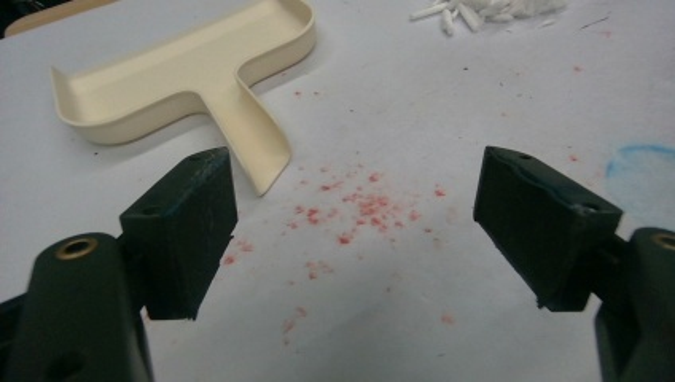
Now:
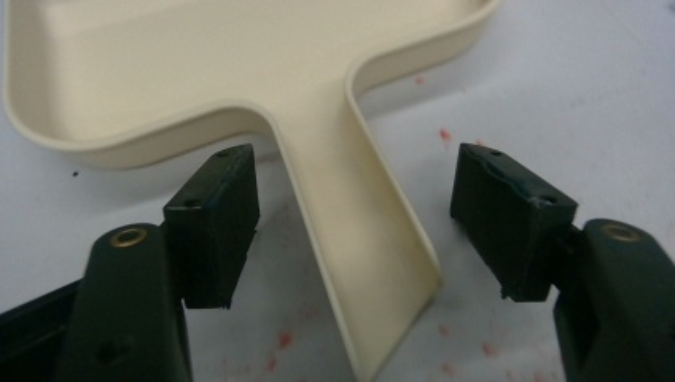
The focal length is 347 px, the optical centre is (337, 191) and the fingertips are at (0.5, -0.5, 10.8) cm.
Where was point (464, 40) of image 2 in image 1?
[303, 48]
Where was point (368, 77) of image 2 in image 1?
[254, 75]
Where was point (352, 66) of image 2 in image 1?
[241, 66]
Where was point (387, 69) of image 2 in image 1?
[263, 68]
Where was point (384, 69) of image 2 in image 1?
[261, 68]
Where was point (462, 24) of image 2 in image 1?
[297, 36]
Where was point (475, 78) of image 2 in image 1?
[313, 67]
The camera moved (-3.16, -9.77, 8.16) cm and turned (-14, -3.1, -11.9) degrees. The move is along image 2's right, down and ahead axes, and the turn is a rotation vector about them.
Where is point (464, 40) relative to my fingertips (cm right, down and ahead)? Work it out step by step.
Same point in image 1: (303, 48)
Lens distortion: small
Without the rotation = (303, 48) rotated by (14, 3.1, 11.9) degrees = (362, -67)
Shift in y = -67 − 40 = -107 px
Pixels from centre = -67 − 191 = -258 px
Depth = (focal length × move down − pixels from centre × move ahead) / shift = (347 × (-9.77) − (-258) × 8.16) / (-107) = (-3390.19 − (-2105.28)) / (-107) = -1284.91 / (-107) = 12.0 cm
Right of the camera = (x − centre x) × depth / focal length = (464 − 337) × 12.0 / 347 = 4.4 cm
Down from the camera = (y − centre y) × depth / focal length = (40 − 191) × 12.0 / 347 = -5.2 cm
Offset = (right, down, depth) − fingertips = (4.4, -5.2, 12.0) − (0.5, -0.5, 10.8) = (3.9, -4.7, 1.2) cm
If I closed now, would that point be between the fingertips? no
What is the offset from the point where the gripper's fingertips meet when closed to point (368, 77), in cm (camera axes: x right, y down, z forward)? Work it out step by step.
Same point in image 1: (254, 75)
Lens distortion: small
Without the rotation = (254, 75) rotated by (14, 3.1, 11.9) degrees = (302, -43)
Shift in y = -43 − 77 = -120 px
Pixels from centre = -43 − 191 = -234 px
Depth = (focal length × move down − pixels from centre × move ahead) / shift = (347 × (-9.77) − (-234) × 8.16) / (-120) = (-3390.19 − (-1909.44)) / (-120) = -1480.75 / (-120) = 12.3 cm
Right of the camera = (x − centre x) × depth / focal length = (368 − 337) × 12.3 / 347 = 1.1 cm
Down from the camera = (y − centre y) × depth / focal length = (77 − 191) × 12.3 / 347 = -4.0 cm
Offset = (right, down, depth) − fingertips = (1.1, -4.0, 12.3) − (0.5, -0.5, 10.8) = (0.6, -3.5, 1.5) cm
If I closed now, would that point be between the fingertips? no
